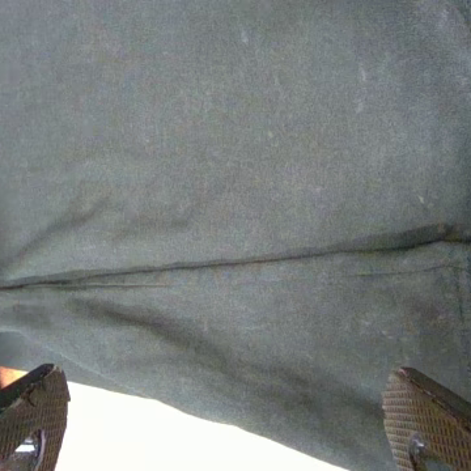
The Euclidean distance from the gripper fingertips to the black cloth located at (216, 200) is 0.148 m.
